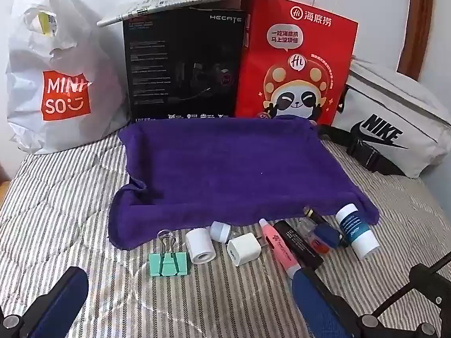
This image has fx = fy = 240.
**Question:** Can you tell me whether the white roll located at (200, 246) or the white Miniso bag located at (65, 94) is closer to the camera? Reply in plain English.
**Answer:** Looking at the white roll located at (200, 246) and the white Miniso bag located at (65, 94), the camera sits closer to the white roll.

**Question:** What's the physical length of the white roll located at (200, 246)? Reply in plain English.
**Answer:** From one end to the other, the white roll located at (200, 246) is roughly 40 mm.

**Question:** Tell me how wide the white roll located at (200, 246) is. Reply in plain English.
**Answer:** The physical width of the white roll located at (200, 246) comes out to 27 mm.

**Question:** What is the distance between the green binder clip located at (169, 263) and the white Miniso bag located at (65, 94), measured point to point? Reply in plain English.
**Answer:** distance from the green binder clip located at (169, 263) to the white Miniso bag located at (65, 94) is roughly 297 mm

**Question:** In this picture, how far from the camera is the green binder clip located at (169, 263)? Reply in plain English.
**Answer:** The green binder clip located at (169, 263) is at a depth of 259 mm.

